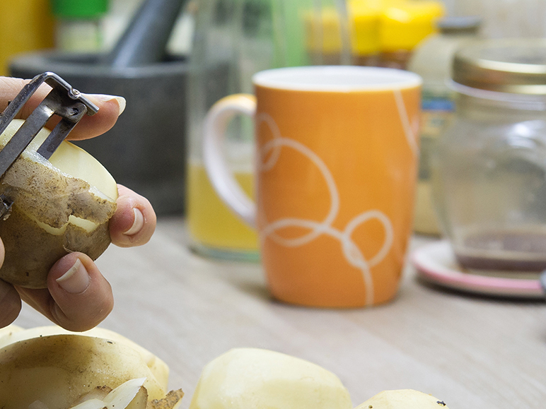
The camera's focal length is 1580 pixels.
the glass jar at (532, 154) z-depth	81 cm
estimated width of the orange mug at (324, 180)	10 cm
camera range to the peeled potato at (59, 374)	55 cm
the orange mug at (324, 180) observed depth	78 cm
